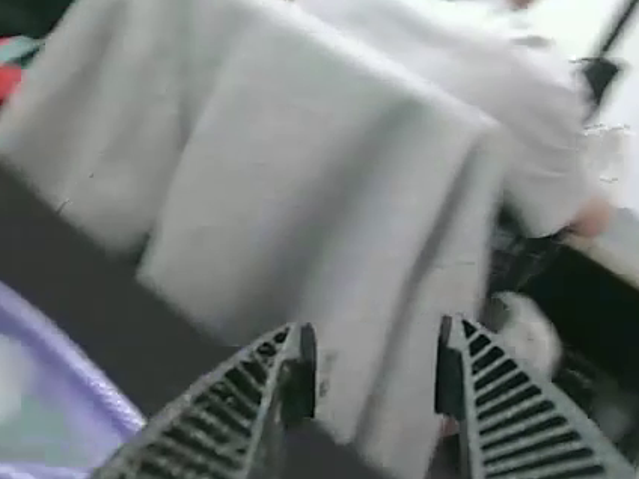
- Which of these is closer to the viewer: the spot at pixel (577, 32) or the spot at pixel (397, 186)?
- The spot at pixel (397, 186)
- Estimate depth: the spot at pixel (14, 393).
- 38.5 cm
- Checking: how far is the spot at pixel (67, 151) from my camera right now?
- 77.5 cm
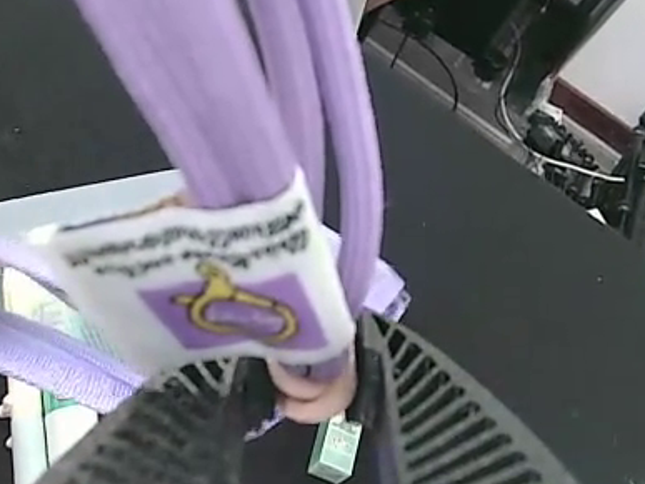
- Which of these is closer to the viewer: the spot at pixel (572, 374) or the spot at pixel (244, 396)?
- The spot at pixel (244, 396)
- Estimate depth: the spot at pixel (534, 214).
- 47.3 cm
- Checking: how far is the spot at pixel (302, 481) from my camera right now?
- 34.3 cm
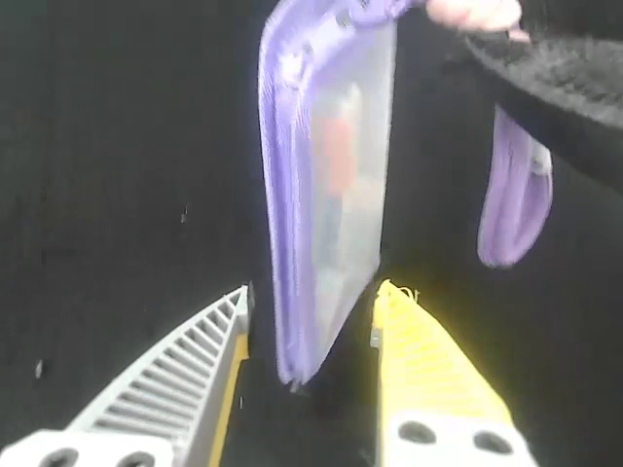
- Which of these is closer to the viewer: the spot at pixel (397, 91) or the spot at pixel (56, 153)?
- The spot at pixel (56, 153)
- Estimate depth: the spot at pixel (114, 349).
- 30.7 cm
- Checking: how far is the spot at pixel (93, 427) from my camera right now?
- 7.6 cm
